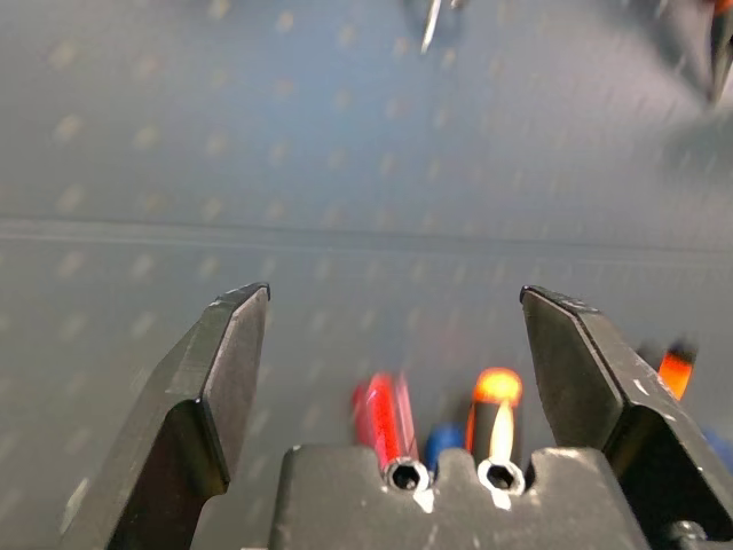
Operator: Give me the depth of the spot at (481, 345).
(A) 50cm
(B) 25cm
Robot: B
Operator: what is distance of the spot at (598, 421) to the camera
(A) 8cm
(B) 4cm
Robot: A
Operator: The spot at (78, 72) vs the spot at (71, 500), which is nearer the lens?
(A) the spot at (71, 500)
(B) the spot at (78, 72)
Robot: B
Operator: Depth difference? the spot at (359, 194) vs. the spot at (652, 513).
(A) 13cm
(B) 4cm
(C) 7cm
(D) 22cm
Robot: A
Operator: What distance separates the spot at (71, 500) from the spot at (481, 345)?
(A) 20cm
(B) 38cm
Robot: A
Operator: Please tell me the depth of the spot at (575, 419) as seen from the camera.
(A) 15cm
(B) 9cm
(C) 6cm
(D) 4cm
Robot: B
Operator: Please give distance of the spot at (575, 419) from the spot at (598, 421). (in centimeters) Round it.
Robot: 1cm.
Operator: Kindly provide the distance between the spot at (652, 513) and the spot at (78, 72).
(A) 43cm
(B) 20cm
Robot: B
